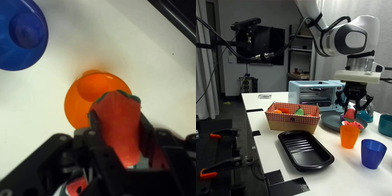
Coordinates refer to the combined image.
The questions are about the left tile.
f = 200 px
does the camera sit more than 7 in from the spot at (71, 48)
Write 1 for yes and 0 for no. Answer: 1
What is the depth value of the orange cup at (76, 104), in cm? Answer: 27.8 cm
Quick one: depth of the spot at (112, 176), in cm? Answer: 8.3 cm
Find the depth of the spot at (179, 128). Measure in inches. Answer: 13.3 in
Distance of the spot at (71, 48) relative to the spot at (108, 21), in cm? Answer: 6.1 cm
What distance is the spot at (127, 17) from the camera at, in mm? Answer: 273 mm
